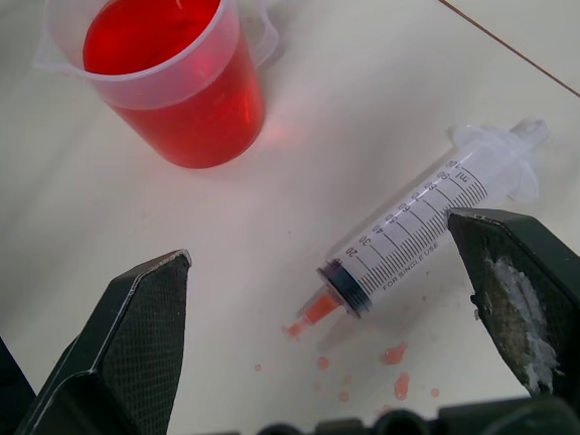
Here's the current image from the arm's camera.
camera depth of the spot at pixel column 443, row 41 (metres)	0.261
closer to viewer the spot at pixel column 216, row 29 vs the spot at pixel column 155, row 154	spot at pixel column 216, row 29
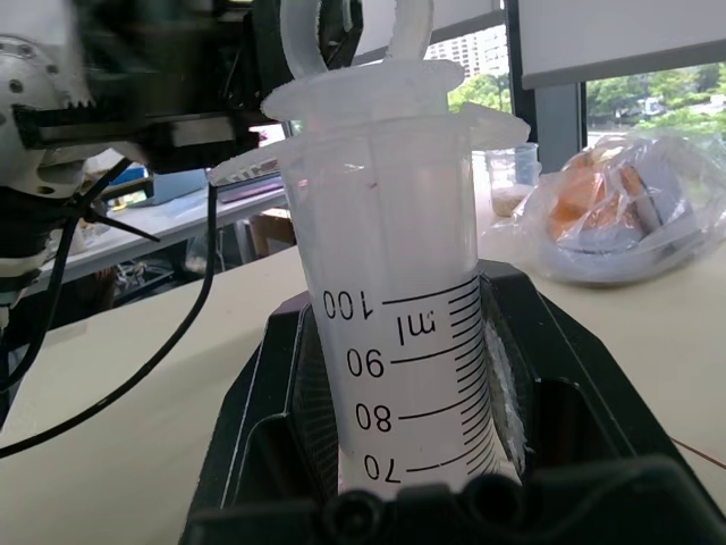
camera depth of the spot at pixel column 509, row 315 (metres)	0.070
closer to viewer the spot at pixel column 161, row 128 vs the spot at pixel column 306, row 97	spot at pixel column 306, row 97
